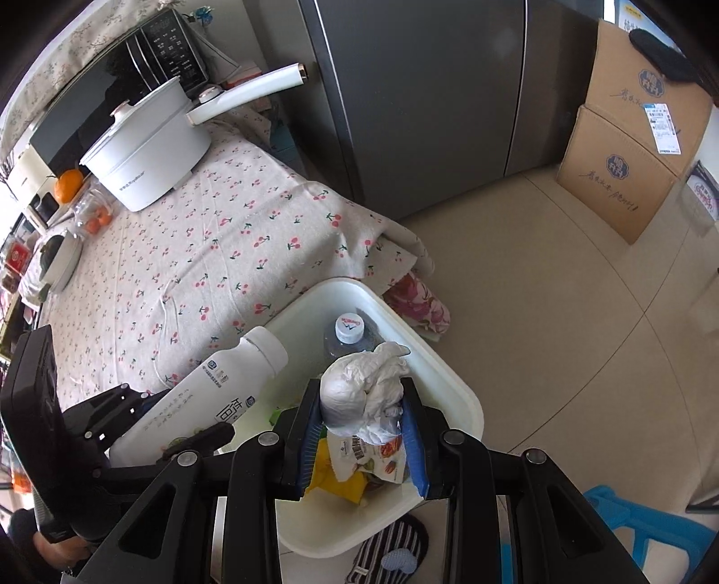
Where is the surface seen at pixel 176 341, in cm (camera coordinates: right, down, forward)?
(-18.1, 2.5, 22.8)

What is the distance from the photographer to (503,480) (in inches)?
2.40

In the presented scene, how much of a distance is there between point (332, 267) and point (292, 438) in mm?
214

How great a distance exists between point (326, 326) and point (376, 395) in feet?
0.71

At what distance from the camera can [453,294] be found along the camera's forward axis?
1.766ft

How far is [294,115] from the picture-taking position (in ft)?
1.95

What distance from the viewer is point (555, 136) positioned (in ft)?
1.75

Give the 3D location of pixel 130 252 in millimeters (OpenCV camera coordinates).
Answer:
(-374, -104, 325)

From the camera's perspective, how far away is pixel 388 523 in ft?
0.59

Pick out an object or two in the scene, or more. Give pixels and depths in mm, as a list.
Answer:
- crumpled tissue (364, 387): 107 mm

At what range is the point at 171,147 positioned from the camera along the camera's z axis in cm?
30.2

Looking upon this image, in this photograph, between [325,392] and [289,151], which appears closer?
[325,392]

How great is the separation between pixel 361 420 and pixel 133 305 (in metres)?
0.34

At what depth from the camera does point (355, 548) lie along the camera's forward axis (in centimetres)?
37.0

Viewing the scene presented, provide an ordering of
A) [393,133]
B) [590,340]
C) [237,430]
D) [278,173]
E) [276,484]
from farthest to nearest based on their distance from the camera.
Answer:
[590,340], [393,133], [278,173], [237,430], [276,484]

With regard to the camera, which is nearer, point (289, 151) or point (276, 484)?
point (276, 484)

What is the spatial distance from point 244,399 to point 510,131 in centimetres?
71.3

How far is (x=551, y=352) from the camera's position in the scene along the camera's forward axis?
1.498 feet
